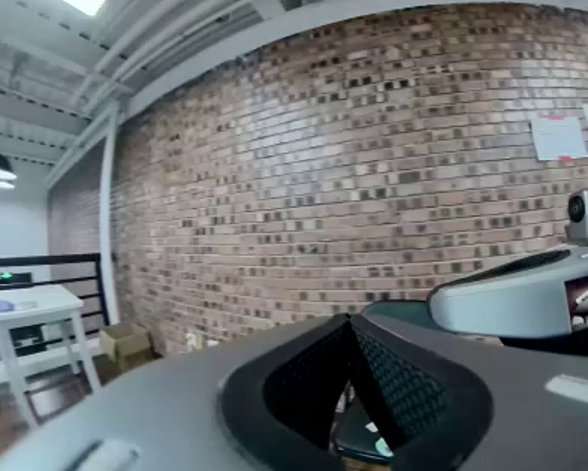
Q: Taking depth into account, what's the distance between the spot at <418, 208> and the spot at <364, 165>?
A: 357 mm
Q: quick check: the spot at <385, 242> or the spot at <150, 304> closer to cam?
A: the spot at <385, 242>
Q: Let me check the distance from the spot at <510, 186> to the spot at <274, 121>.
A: 1374 mm
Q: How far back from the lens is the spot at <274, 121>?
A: 1319 mm
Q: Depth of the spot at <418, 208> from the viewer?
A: 967 mm
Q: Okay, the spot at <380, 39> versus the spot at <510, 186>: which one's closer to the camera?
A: the spot at <510, 186>
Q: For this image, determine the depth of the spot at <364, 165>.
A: 1081 mm
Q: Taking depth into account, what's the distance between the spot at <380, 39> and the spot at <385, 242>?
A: 1198 mm
